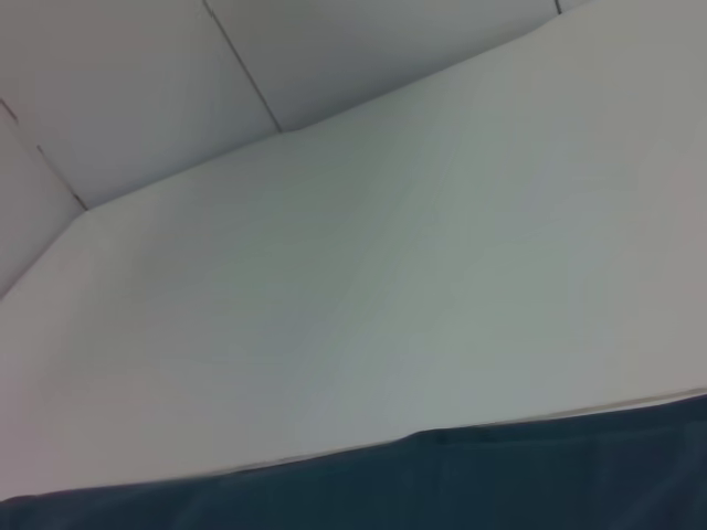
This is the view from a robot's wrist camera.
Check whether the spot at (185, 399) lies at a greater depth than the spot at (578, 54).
no
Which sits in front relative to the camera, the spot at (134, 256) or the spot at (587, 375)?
the spot at (587, 375)
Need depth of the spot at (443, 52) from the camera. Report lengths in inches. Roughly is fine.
about 33 in
